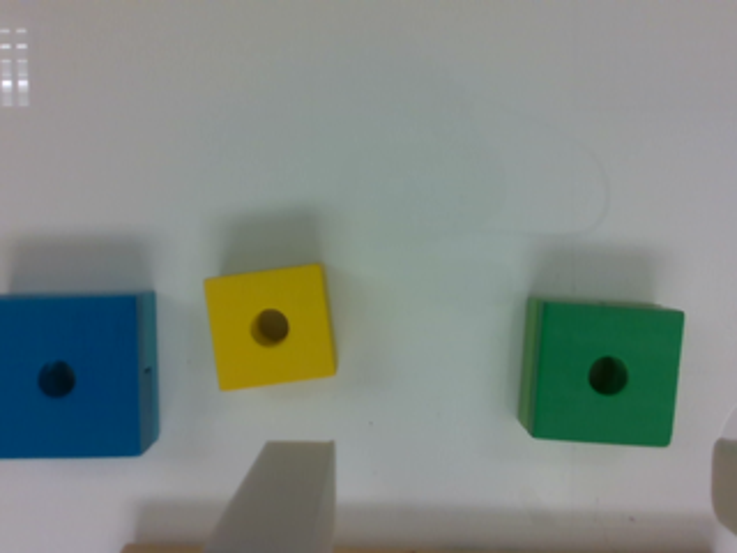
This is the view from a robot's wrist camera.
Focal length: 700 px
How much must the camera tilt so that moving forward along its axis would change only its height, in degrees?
4
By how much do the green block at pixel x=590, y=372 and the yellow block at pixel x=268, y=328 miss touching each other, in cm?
8.0
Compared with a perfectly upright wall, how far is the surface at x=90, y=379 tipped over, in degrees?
87
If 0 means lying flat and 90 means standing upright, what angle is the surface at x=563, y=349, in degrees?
2
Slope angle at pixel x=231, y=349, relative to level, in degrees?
3
